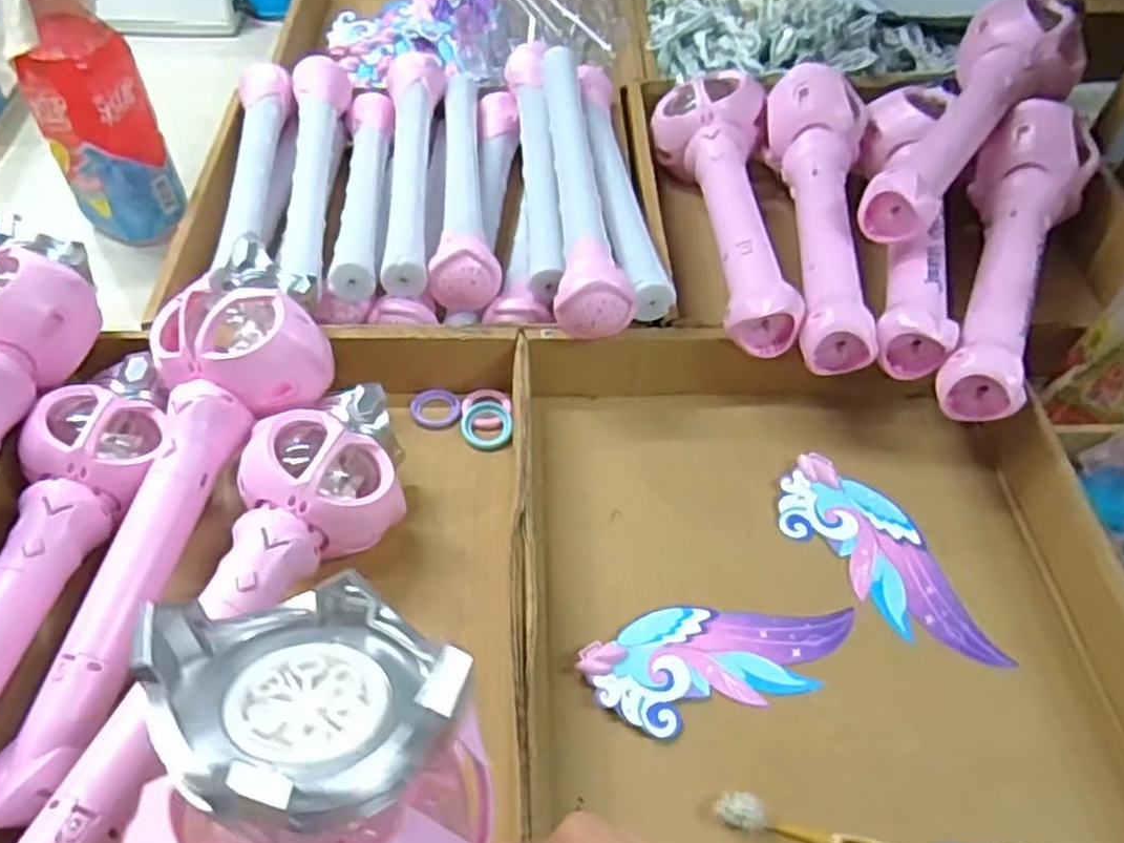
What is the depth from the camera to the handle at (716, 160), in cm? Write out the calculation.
Edge pixels: (702, 76), (755, 357)
Physical span across the view ≈ 23.2 cm
Apparent span = √((755 − 702)² + (357 − 76)²) = 286 px
Focal length ≈ 770 px
Distance from the camera = focal length × physical span / apparent span = 770 × 23.2 / 286 = 62.5 cm
